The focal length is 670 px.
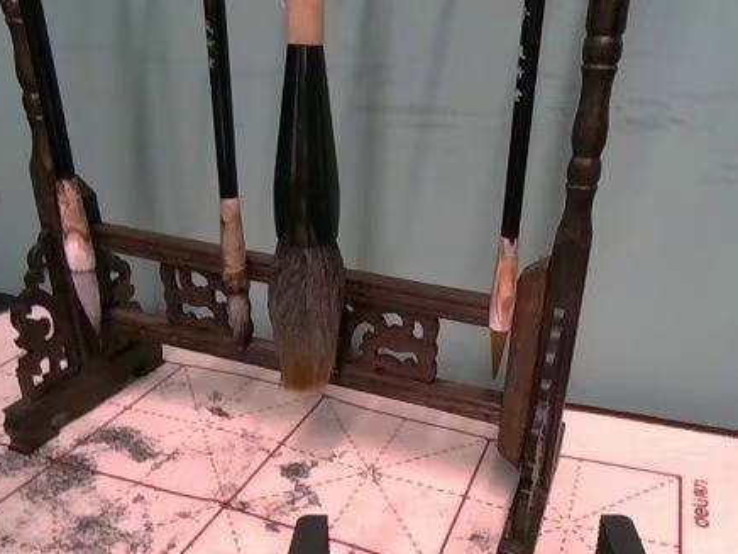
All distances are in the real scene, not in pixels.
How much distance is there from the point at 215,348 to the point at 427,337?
0.362 ft

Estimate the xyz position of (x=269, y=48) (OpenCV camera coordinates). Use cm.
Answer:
(-5.4, -12.6, 38.4)

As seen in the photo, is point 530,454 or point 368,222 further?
point 368,222

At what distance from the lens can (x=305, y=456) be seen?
13.29 inches

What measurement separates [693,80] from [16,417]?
36.7 centimetres

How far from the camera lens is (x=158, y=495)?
12.28 inches

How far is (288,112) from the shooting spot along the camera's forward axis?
24.8 cm

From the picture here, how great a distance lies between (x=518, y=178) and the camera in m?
0.231

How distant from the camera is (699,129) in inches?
12.36

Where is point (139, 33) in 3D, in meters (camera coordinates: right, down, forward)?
(-0.132, -0.141, 0.410)

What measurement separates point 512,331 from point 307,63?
124mm

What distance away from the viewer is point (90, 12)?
41.8 centimetres

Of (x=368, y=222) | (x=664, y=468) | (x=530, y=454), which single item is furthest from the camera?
(x=368, y=222)

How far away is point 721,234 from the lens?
12.83 inches

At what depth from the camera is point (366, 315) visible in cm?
29.3

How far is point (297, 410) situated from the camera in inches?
14.67

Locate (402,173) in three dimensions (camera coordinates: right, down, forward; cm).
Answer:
(1.9, -5.7, 37.9)

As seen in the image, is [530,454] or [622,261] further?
[622,261]

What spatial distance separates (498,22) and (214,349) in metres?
0.213

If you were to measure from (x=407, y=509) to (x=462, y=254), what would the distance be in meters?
0.150

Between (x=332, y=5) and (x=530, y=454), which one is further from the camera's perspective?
(x=332, y=5)

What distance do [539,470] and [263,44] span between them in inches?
10.69

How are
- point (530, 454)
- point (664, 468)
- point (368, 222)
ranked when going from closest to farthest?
point (530, 454) < point (664, 468) < point (368, 222)
